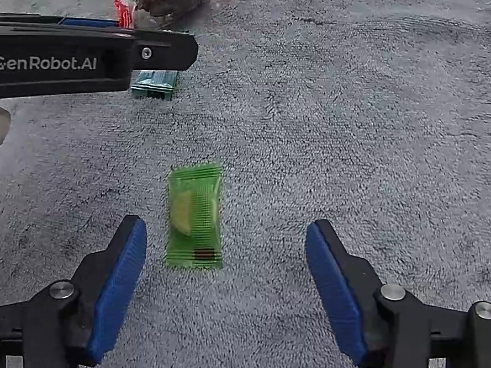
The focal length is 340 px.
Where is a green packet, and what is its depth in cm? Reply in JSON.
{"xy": [193, 188], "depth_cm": 15.1}
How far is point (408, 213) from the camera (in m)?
0.125
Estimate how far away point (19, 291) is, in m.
0.149
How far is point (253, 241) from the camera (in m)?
0.136
